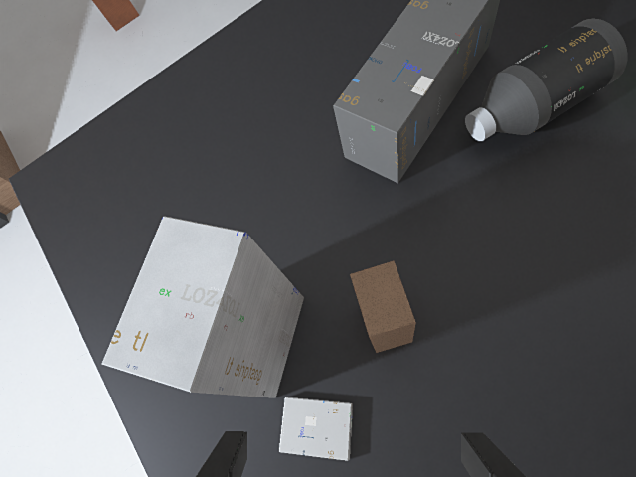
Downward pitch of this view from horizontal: 66 degrees
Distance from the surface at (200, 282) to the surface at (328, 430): 195 millimeters
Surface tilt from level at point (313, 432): 0 degrees
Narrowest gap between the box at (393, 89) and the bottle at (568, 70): 31 millimeters
